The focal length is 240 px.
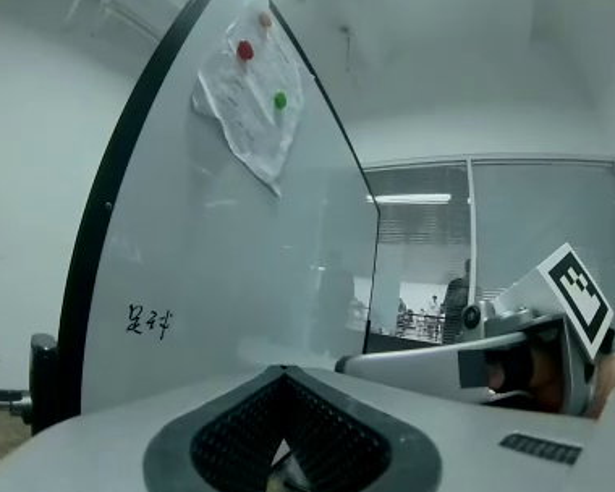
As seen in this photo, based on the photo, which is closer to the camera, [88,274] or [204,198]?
[88,274]

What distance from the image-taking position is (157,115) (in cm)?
19.0

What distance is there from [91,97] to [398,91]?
2753mm

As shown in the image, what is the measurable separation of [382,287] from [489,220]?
36.82 inches

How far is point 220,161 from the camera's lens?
0.272 meters

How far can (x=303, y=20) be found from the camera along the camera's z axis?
185.4cm

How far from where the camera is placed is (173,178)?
0.215 meters

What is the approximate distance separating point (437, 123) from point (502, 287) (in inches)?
56.18

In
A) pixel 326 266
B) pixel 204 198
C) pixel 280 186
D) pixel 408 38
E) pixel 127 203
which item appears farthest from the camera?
pixel 408 38

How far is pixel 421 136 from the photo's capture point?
1960 millimetres

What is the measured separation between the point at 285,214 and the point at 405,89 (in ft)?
8.092

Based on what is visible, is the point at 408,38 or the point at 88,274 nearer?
the point at 88,274

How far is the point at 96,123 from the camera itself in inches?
55.18

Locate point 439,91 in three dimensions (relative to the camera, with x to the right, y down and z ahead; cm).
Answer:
(126.6, -143.7, 196.5)

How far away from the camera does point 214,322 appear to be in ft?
0.901

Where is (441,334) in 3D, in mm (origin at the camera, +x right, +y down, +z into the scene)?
(956, 620, 1599)

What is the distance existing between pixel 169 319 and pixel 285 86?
1.370 feet

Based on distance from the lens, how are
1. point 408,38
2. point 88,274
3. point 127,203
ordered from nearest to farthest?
1. point 88,274
2. point 127,203
3. point 408,38

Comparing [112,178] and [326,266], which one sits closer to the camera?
[112,178]

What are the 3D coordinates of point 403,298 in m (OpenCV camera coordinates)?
(0.720, 0.389, 1.763)

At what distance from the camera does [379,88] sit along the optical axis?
2.236 m

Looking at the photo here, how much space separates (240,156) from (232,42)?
0.163 m

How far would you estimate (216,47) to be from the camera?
242 mm
